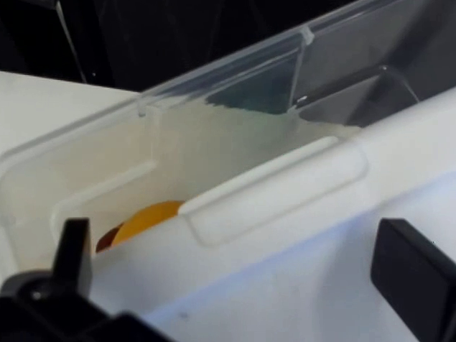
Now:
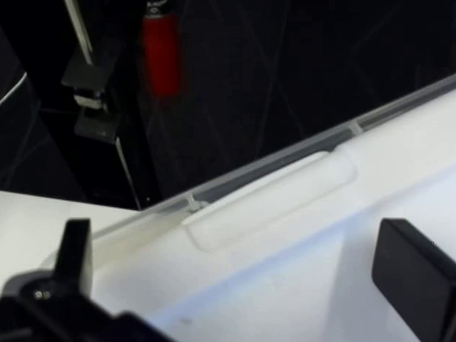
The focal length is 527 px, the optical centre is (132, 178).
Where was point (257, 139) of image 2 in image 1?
[213, 23]
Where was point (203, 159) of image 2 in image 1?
[158, 43]
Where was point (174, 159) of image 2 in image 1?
[128, 42]
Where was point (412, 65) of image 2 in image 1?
out of view
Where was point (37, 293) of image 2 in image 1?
on the gripper
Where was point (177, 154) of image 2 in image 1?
[132, 38]
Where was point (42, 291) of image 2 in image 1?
on the gripper
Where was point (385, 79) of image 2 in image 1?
out of view
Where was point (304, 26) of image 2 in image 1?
out of view
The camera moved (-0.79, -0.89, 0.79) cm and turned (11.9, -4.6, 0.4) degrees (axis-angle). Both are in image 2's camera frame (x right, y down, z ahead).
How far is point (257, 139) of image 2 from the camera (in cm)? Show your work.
Match in image 1: (213, 23)
Lens distortion: small
Corrected for the turn = (213, 23) rotated by (-11.9, 4.6, -0.4) degrees = (252, 135)
Parallax in x = 252 - 257 = -5 px, too small to triangulate
Depth ≈ 104.7 cm
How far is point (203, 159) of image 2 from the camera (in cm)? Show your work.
Match in image 1: (158, 43)
Lens distortion: small
Corrected for the turn = (158, 43) rotated by (-11.9, 4.6, -0.4) degrees = (199, 154)
Parallax in y = 154 - 159 = -5 px, too small to triangulate
Depth ≈ 104.7 cm
